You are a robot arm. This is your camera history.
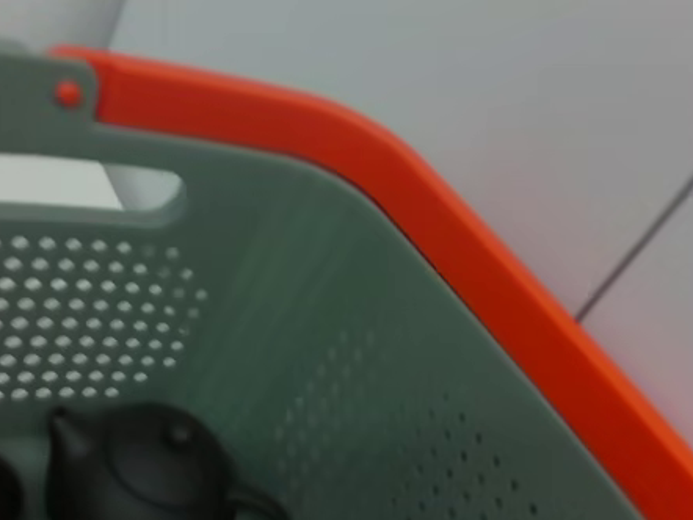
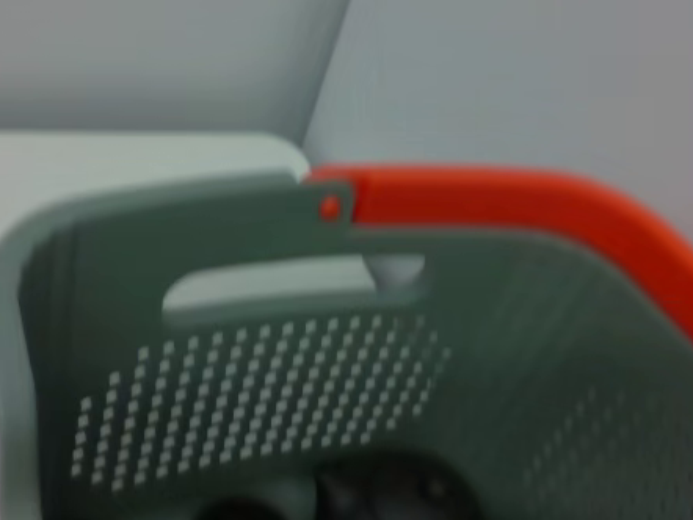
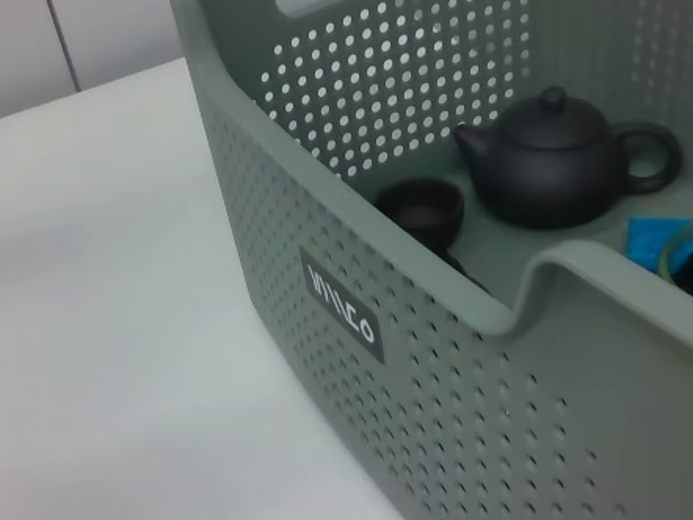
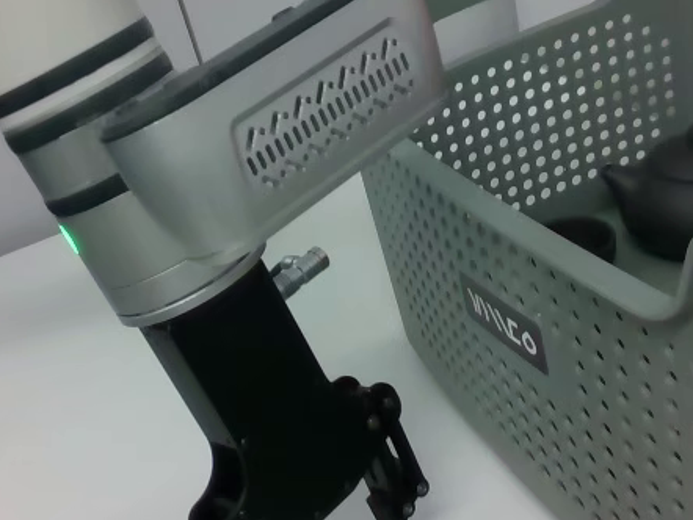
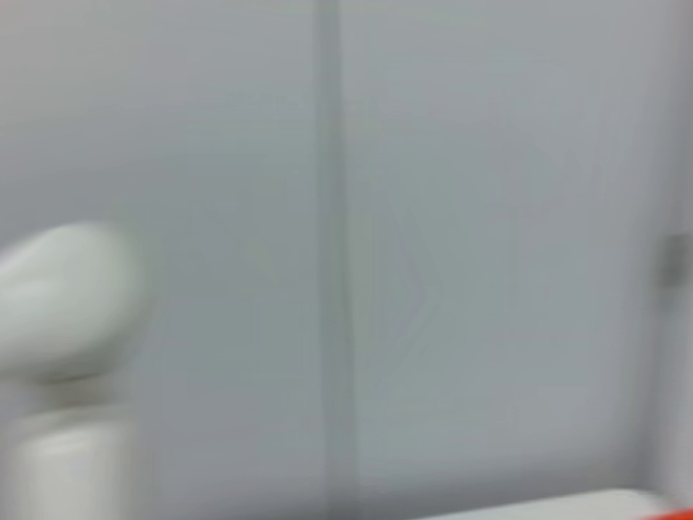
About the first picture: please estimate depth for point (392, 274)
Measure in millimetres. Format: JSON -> {"value_mm": 367}
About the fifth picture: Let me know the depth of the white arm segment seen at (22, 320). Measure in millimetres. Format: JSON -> {"value_mm": 388}
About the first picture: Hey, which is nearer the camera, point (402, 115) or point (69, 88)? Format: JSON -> {"value": "point (69, 88)"}
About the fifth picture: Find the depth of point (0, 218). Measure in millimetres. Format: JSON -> {"value_mm": 649}
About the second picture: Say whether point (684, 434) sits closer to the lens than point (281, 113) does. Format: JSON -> {"value": true}
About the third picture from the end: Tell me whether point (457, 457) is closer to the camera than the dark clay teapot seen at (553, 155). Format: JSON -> {"value": true}
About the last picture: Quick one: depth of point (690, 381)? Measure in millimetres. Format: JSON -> {"value_mm": 746}
